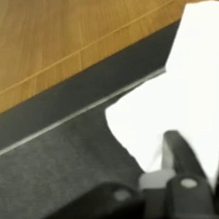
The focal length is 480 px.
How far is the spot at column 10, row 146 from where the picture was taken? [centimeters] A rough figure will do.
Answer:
18
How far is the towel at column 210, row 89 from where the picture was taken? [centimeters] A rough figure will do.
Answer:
17
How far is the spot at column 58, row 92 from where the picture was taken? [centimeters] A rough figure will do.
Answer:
20
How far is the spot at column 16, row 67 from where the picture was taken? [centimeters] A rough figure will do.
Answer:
37
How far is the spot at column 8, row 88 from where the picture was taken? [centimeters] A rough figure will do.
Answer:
34
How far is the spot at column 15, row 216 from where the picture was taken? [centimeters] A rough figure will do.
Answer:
20
